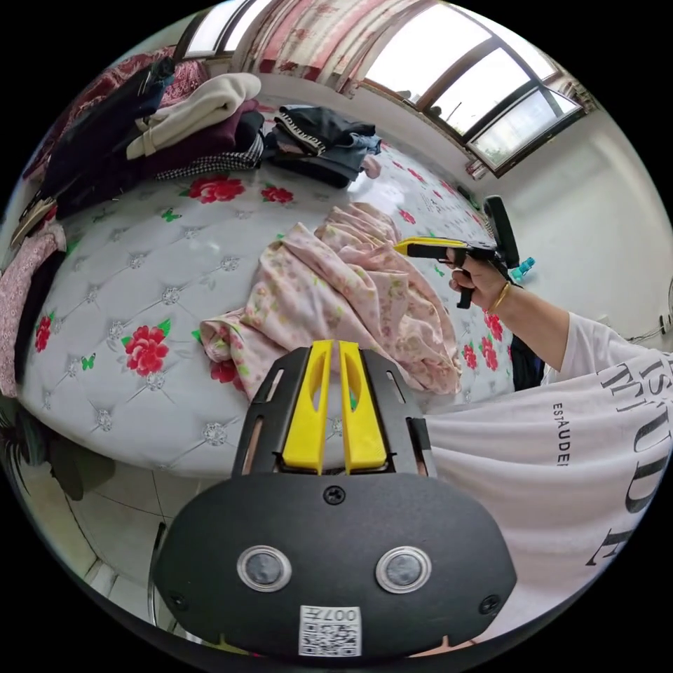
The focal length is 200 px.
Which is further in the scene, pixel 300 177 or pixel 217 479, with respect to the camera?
pixel 300 177

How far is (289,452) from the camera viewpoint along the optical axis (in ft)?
0.205

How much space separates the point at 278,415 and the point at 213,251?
0.363m

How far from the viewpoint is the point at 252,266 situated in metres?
0.323

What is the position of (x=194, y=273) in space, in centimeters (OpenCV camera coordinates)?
(-25.0, -11.6, 27.4)

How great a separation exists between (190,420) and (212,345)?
0.371ft

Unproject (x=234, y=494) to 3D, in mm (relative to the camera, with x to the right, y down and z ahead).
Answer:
(-31, 45, 42)

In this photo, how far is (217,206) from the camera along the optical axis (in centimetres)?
32.7

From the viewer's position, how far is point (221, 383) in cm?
25.0

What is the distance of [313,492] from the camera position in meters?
0.046

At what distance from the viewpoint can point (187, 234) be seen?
0.284m

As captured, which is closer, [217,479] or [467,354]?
[217,479]

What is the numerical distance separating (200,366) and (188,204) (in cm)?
37.3

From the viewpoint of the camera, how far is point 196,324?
10.14 inches

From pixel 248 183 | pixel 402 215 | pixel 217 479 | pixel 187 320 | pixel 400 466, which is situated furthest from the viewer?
pixel 402 215

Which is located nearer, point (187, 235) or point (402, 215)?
point (187, 235)

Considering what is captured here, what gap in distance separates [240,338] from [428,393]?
0.380m

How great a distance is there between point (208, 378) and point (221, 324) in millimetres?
81

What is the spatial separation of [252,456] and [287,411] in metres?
0.023

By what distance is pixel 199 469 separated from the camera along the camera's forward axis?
20.0 centimetres

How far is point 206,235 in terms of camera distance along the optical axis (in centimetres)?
30.0

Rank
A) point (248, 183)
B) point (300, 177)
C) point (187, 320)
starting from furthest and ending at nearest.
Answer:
point (300, 177) → point (248, 183) → point (187, 320)

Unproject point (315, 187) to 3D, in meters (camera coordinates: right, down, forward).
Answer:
(-0.069, -0.445, 0.470)
